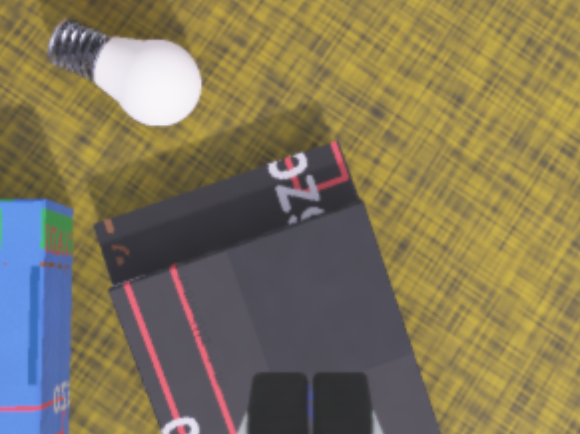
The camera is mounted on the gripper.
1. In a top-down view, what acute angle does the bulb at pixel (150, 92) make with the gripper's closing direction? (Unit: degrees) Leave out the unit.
24
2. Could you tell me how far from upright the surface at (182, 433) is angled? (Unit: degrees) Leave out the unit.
79
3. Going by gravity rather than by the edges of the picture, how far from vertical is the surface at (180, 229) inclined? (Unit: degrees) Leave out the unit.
90
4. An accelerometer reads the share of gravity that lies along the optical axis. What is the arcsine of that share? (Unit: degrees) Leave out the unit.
84
